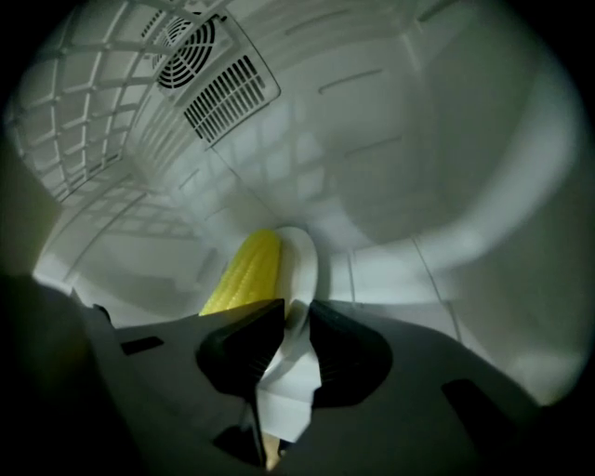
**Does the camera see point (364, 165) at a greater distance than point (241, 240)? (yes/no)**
no

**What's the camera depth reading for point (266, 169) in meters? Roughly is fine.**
Roughly 0.14 m.

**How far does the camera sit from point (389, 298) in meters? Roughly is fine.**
About 0.09 m from the camera.

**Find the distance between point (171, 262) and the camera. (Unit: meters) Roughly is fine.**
0.17 m or so.

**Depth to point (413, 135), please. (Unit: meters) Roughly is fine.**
Roughly 0.08 m from the viewpoint.

